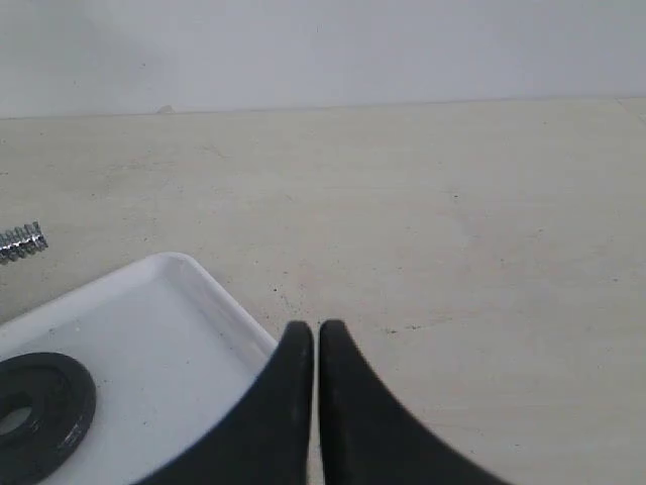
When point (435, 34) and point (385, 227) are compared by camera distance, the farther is point (435, 34).
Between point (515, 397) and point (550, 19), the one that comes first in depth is point (515, 397).
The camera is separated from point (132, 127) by 63.9 centimetres.
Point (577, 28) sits 61.3 centimetres from the camera.
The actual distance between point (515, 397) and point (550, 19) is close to 48.6 centimetres.
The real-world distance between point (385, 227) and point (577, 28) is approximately 38.8 centimetres.
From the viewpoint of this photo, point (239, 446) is 6.7 centimetres away.
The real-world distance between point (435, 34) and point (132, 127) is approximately 39.6 centimetres.
